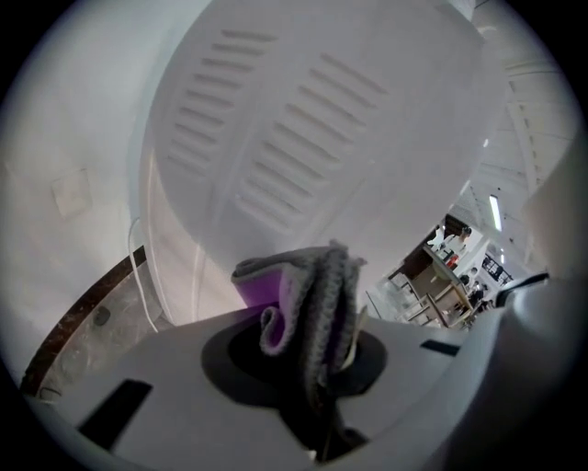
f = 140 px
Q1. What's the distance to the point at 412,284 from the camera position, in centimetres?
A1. The point at 412,284 appears at a camera distance of 162.2 centimetres.

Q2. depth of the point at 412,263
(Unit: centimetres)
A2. The point at 412,263 has a depth from the camera of 165.4 centimetres.

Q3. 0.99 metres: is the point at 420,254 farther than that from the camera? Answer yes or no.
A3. yes

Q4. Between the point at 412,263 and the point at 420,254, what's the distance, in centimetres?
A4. The segment joining the point at 412,263 and the point at 420,254 has a length of 18.2 centimetres.

